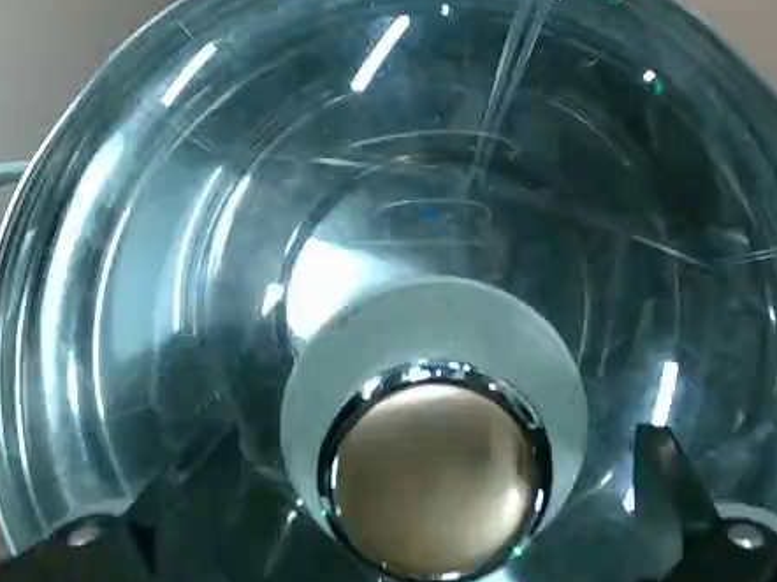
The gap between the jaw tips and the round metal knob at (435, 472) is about 30 millimetres.
